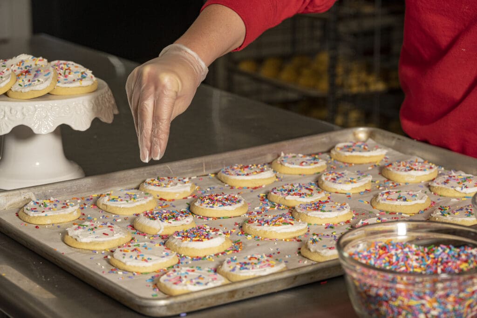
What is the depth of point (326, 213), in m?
1.815
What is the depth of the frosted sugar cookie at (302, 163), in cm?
202.1
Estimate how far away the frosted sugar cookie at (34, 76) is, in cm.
195.8
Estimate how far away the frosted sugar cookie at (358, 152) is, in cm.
206.0
